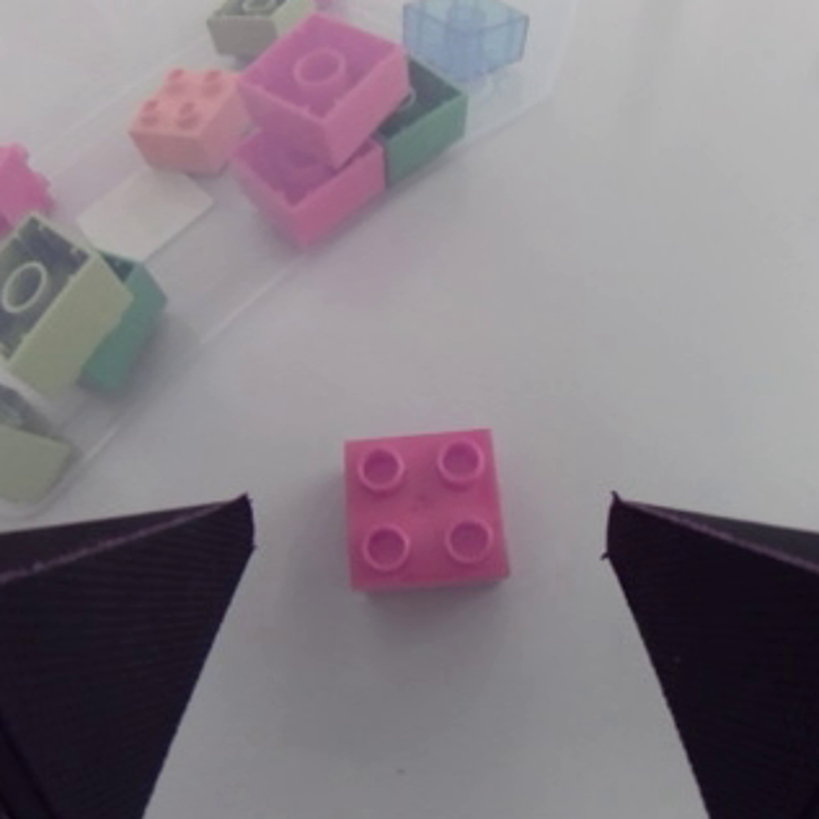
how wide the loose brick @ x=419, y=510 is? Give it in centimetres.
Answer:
3.1 centimetres or so.
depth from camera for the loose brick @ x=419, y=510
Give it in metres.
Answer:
Roughly 0.114 metres from the viewpoint.
